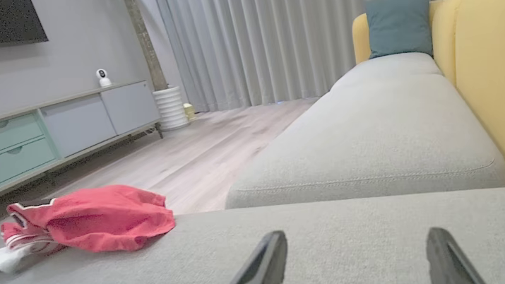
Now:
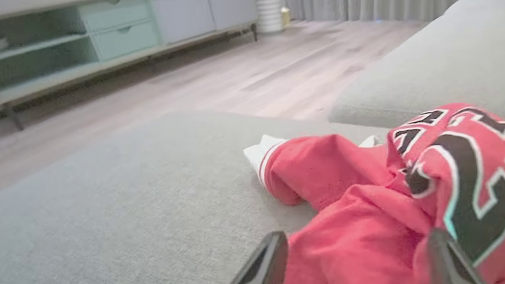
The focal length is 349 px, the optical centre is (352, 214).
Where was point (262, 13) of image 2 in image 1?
[164, 111]
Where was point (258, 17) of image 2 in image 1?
[161, 116]
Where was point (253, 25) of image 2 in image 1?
[156, 124]
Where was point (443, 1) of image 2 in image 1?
[333, 78]
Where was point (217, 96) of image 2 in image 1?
hidden
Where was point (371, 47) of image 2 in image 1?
[276, 127]
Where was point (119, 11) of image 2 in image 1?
[8, 133]
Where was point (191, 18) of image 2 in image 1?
[88, 127]
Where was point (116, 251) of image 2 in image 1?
out of view
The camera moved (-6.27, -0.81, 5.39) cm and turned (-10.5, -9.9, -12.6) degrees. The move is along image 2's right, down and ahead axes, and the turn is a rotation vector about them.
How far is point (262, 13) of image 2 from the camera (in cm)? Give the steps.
In image 1: (164, 111)
Lens distortion: small
Corrected for the turn = (164, 111) rotated by (10.5, 9.9, 12.6) degrees = (257, 14)
Parallax in x = 257 − 262 = -5 px, too small to triangulate
Depth ≈ 311.2 cm
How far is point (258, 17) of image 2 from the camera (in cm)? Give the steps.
In image 1: (161, 116)
Lens distortion: small
Corrected for the turn = (161, 116) rotated by (10.5, 9.9, 12.6) degrees = (254, 19)
Parallax in x = 254 − 258 = -4 px, too small to triangulate
Depth ≈ 308.6 cm
